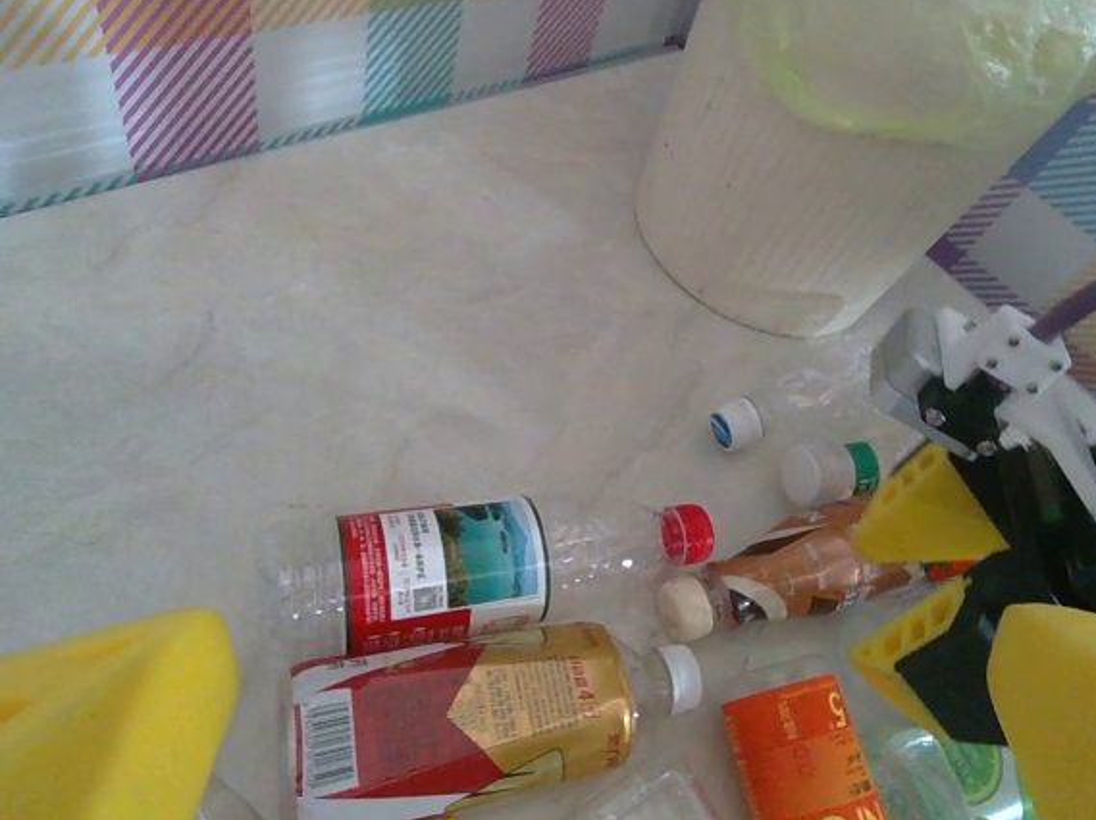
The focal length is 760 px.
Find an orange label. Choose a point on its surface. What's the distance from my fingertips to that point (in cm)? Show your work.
Where the fingertips would meet: at (612, 648), depth ≈ 9.3 cm
Orange label: at (794, 736), depth ≈ 33.5 cm
Ahead = object depth - fingertip depth = 33.5 - 9.3 = 24.2 cm
Right of the fingertips ≈ 8.4 cm
Down from the fingertips ≈ 13.2 cm
Straight-line distance = sqrt(ahead^2 + right^2 + down^2) = sqrt(24.2^2 + 8.4^2 + 13.2^2) = 28.8 cm
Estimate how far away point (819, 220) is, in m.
0.487
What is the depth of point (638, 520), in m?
0.447
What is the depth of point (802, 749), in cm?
33.3
